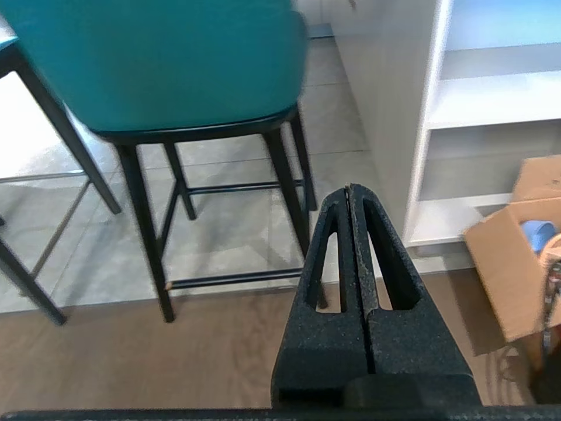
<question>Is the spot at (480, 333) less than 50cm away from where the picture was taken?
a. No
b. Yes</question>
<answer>a</answer>
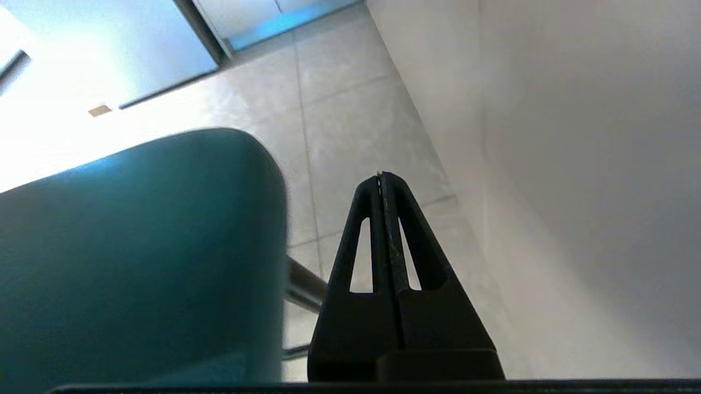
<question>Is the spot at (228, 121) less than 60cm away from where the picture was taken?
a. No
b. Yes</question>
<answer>a</answer>
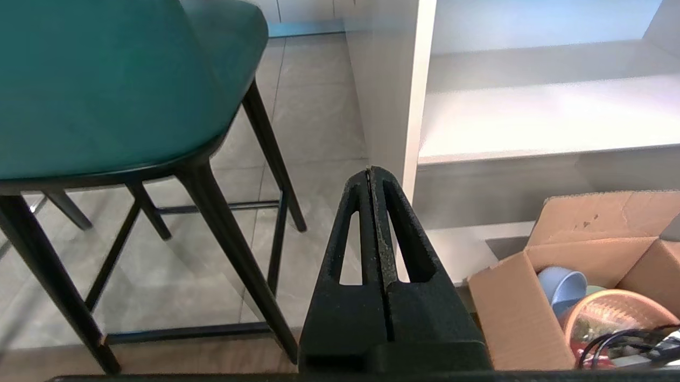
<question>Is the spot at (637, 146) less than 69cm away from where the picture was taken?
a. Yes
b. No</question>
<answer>a</answer>
